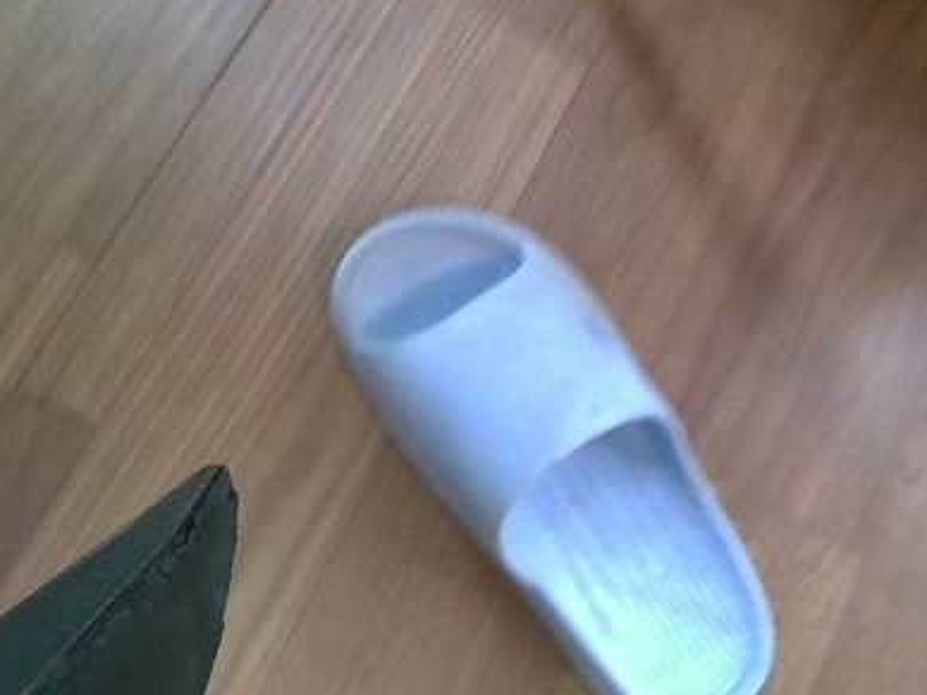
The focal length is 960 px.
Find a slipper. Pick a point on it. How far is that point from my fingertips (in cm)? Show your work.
Where the fingertips would meet: pixel (629, 501), depth ~ 10.0 cm
Slipper: pixel (493, 361), depth ~ 35.0 cm
Forward = object depth - fingertip depth = 35.0 - 10.0 = 25.0 cm
Right of the fingertips ~ -3.0 cm
Down from the fingertips ~ 0.5 cm
Straight-line distance = sqrt(forward**2 + right**2 + down**2) = sqrt(25.0**2 + (-3.0)**2 + 0.5**2) = 25.2 cm
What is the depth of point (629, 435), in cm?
38.4
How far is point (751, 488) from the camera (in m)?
0.42
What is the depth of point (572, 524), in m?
0.38
